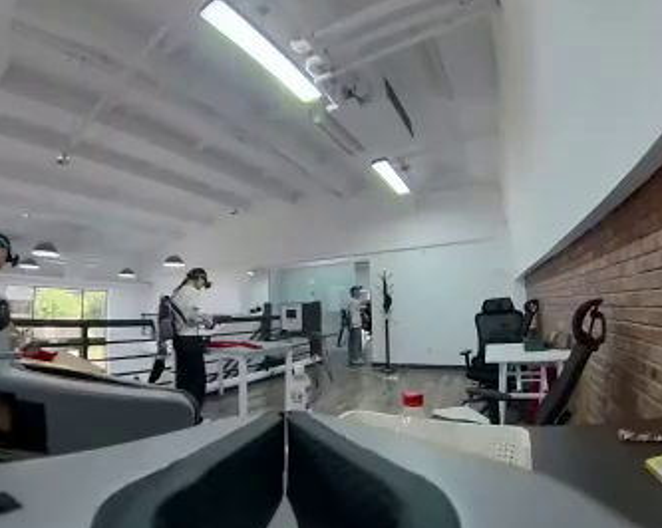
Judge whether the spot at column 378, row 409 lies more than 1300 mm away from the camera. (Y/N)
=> Y
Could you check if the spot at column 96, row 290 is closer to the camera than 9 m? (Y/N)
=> Y
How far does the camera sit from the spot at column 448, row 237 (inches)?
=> 202.7 in
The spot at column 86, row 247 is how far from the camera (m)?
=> 4.590 m
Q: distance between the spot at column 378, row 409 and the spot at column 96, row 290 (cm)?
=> 480.2 cm
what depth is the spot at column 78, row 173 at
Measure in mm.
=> 3735 mm
